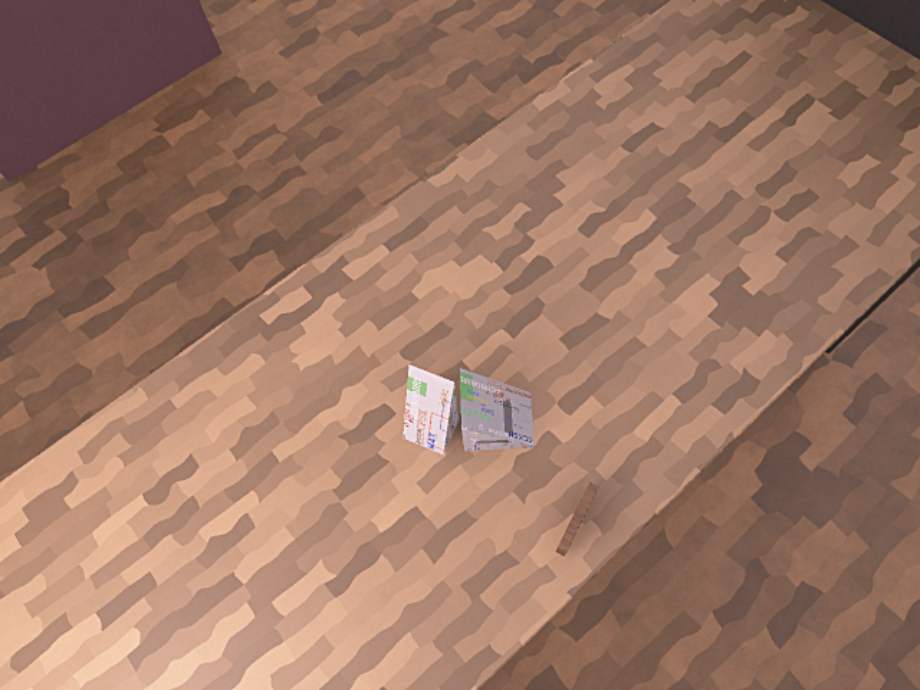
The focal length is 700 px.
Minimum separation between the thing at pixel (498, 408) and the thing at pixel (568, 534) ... 7.9 centimetres
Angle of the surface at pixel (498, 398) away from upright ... 44 deg
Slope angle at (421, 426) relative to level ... 68 deg
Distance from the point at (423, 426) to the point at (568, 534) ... 20.9 centimetres
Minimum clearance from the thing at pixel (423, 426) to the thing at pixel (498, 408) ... 0.5 centimetres
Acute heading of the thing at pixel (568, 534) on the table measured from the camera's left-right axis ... 60 deg
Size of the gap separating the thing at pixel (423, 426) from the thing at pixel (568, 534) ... 17.2 centimetres
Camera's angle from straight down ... 25 deg
